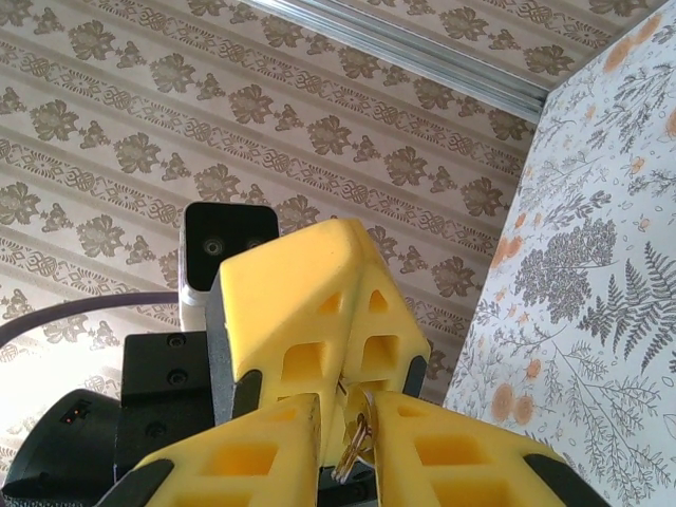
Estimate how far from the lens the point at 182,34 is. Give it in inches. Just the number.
26.3

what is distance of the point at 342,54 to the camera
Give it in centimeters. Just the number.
68.4

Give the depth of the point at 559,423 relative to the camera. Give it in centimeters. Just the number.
33.4

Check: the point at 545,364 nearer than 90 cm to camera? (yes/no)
yes

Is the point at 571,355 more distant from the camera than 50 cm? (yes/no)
no

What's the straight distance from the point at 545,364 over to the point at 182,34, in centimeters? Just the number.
70.5

